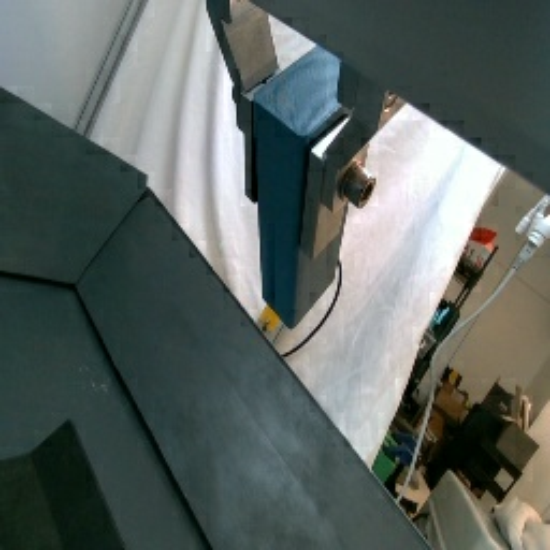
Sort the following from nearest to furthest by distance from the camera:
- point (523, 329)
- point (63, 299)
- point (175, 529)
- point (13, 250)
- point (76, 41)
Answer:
1. point (175, 529)
2. point (13, 250)
3. point (63, 299)
4. point (76, 41)
5. point (523, 329)

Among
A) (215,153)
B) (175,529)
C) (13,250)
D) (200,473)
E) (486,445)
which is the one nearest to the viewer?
(175,529)

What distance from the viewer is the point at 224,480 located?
1.419 feet

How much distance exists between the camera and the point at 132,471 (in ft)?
1.33

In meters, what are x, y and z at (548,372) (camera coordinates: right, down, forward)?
(3.612, 0.923, 4.294)

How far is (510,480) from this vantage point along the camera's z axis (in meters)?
3.71

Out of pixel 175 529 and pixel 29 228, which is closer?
pixel 175 529

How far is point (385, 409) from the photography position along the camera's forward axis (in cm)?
47.2

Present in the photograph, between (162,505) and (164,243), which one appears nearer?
(162,505)

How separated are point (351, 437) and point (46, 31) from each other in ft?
3.30

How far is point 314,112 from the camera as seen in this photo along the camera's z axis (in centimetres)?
10.8

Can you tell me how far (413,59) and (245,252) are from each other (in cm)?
66.6

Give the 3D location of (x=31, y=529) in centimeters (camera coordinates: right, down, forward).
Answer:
(-20.5, 16.4, 28.8)

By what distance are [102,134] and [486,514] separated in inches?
51.03

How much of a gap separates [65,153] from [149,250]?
0.599 feet

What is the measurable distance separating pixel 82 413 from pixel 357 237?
1.555ft

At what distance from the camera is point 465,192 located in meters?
0.49

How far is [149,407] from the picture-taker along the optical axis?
47.4 centimetres

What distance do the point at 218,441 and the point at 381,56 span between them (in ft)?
1.47

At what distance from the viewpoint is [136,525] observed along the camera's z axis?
1.188 feet

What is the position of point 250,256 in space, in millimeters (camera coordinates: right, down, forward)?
(-39, -33, 720)

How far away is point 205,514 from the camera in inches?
16.16

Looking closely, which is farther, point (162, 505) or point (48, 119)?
point (48, 119)
